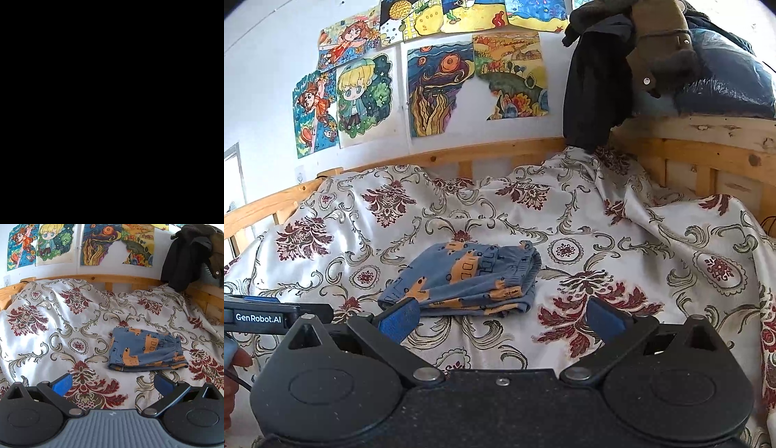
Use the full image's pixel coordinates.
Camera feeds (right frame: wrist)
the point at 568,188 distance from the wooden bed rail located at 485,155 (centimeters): 36.6
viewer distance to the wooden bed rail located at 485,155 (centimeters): 88.8
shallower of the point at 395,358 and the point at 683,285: point at 395,358
